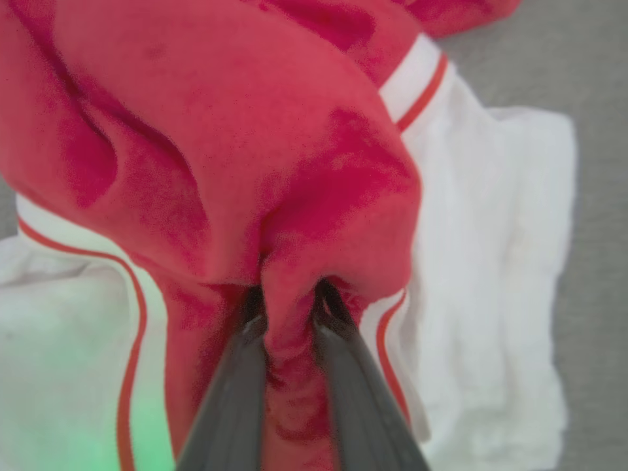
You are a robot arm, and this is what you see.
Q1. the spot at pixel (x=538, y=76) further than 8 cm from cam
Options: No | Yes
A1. Yes

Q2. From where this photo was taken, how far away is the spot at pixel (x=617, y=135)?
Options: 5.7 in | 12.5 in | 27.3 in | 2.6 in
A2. 5.7 in

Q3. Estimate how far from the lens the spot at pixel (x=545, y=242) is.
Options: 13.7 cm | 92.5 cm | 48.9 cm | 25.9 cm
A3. 13.7 cm

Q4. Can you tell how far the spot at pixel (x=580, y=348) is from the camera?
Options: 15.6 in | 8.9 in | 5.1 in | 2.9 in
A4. 5.1 in

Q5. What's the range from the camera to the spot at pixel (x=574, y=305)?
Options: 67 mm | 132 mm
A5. 132 mm

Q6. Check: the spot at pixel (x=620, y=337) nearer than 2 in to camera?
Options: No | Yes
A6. No

